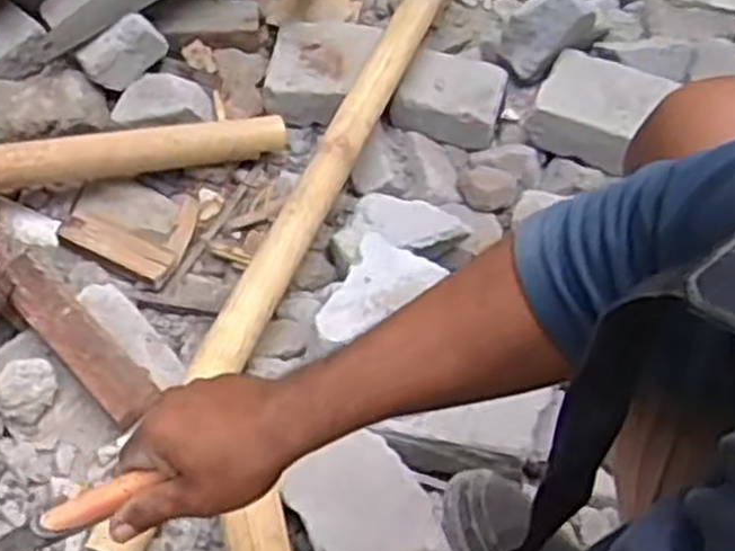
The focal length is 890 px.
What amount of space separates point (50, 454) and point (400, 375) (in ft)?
1.785

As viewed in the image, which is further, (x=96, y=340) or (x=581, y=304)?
(x=96, y=340)

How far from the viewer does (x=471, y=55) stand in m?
1.318

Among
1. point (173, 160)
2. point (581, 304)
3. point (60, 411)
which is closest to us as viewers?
point (581, 304)

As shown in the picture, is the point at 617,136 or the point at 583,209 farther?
the point at 617,136

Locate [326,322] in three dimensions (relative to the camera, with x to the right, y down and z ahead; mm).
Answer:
(-43, 46, 887)

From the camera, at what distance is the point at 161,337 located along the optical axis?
1059 mm

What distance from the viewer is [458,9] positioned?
138.4 centimetres

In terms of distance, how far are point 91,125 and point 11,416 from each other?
447mm

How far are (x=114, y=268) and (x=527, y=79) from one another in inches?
25.33

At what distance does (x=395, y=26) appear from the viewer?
1177 millimetres

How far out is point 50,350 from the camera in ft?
3.130

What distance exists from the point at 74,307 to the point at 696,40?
956mm

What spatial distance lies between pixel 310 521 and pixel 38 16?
0.855 metres

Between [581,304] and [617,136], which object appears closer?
[581,304]

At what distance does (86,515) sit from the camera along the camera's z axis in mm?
571

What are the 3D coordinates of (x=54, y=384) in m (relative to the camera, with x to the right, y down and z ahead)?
(-0.334, 0.116, 0.923)

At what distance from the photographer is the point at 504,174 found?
48.44 inches

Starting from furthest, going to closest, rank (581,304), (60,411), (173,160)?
(173,160) → (60,411) → (581,304)

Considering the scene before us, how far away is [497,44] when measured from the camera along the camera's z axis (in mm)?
1334

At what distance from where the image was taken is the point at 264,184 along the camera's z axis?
120.9cm

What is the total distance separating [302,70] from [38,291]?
487 mm

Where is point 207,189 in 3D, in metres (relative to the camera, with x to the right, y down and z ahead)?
(-0.220, -0.118, 1.192)
